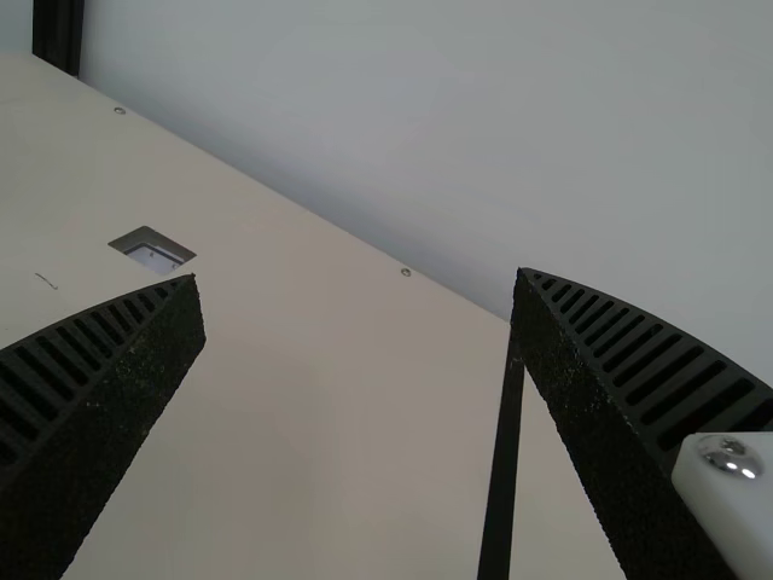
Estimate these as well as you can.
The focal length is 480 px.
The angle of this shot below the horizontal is 33 degrees.
